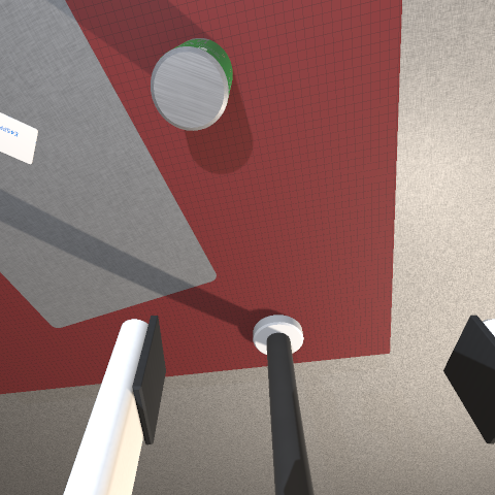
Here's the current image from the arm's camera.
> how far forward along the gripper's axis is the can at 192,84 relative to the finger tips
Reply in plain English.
Measured along the approach axis, the fingertips are short of the can at 192,84 by 29.2 cm.
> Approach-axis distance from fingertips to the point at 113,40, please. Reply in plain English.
The gripper's remaining advance to be level with the point at 113,40 is 40.6 cm.
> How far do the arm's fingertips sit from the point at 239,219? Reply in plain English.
The point at 239,219 is located 44.0 cm from the end effector's fingertips.
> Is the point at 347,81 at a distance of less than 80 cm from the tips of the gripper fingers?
Yes.
